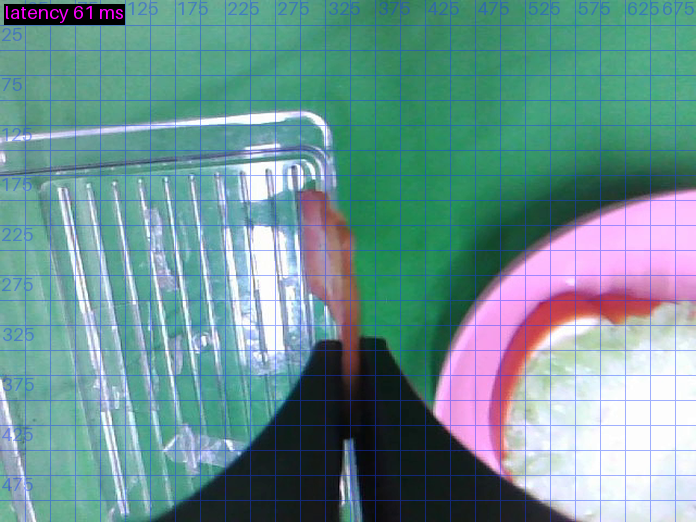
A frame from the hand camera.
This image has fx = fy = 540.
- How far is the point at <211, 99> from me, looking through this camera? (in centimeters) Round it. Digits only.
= 22
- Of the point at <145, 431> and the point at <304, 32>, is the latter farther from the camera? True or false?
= false
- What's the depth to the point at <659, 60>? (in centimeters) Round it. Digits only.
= 22
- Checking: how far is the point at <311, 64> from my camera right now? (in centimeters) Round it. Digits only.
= 22
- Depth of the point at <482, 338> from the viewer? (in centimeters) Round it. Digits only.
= 23
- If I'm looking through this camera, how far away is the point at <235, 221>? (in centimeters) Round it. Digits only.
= 24
